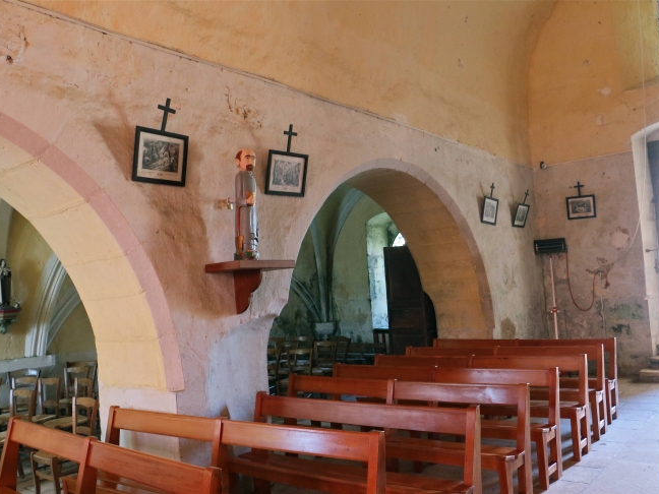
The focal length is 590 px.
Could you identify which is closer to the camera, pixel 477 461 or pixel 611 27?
pixel 477 461

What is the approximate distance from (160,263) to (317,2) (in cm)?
288

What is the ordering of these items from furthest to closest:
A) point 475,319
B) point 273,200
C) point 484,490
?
point 475,319, point 273,200, point 484,490

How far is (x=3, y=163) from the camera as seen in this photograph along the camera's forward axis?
3486 mm

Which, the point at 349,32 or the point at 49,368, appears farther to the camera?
the point at 49,368

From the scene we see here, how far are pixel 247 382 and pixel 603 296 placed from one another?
617 centimetres

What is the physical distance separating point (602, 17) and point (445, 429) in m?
7.76

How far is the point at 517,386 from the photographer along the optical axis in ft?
10.9

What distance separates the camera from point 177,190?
397cm

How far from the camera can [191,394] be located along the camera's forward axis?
152 inches

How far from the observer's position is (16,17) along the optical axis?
3269 mm

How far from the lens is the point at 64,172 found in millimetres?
3419

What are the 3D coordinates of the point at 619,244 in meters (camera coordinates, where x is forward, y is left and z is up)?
(8.31, -4.17, 0.04)

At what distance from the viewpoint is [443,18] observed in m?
6.77

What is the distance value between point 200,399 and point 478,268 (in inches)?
176

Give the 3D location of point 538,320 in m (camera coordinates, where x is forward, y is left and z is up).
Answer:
(8.60, -3.10, -1.09)

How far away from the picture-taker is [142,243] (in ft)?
12.1

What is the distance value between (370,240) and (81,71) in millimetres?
7719

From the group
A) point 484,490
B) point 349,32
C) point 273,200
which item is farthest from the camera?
point 349,32

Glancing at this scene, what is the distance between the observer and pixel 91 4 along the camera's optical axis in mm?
3622

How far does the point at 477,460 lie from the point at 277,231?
2.44m

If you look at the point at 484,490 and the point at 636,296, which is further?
the point at 636,296

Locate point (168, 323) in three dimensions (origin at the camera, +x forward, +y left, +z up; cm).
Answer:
(377, 103, -49)
